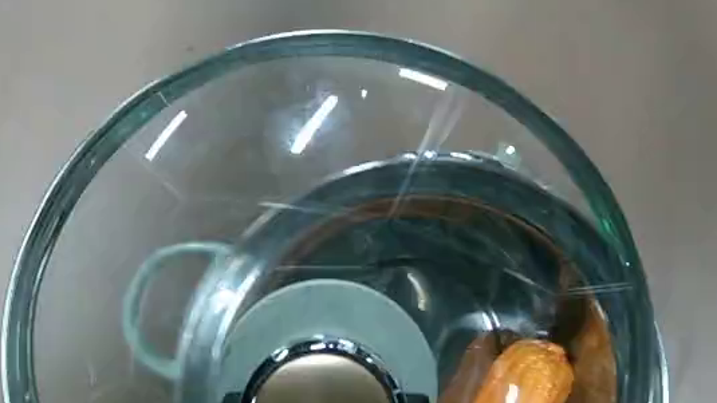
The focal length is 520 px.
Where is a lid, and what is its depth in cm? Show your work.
Location: (363, 169)
Opposite edges: (24, 244), (645, 284)
Span in the image = sqrt((645 - 24)**2 + (284 - 244)**2) = 622 px
Actual span ~ 21.2 cm
Distance from the camera = focal length * actual span / span in the image = 520 * 21.2 / 622 = 17.7 cm
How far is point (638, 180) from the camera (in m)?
0.39
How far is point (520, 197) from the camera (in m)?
0.18
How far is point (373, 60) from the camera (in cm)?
18.2
